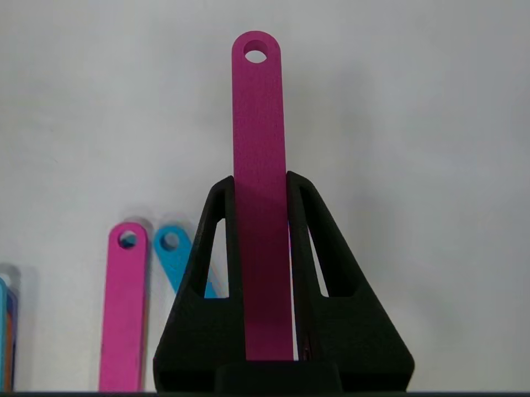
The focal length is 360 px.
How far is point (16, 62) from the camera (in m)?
0.203
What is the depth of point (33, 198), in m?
0.195
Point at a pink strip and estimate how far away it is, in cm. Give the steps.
Pixel: (125, 288)
Edge pixels: (104, 306), (144, 308)
Apparent size = √((144 - 104)² + (308 - 306)²) = 40 px
Real size ≈ 2.0 cm
Distance = focal length · real size / apparent size = 360 · 2.0 / 40 = 18.0 cm
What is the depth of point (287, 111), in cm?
19.7
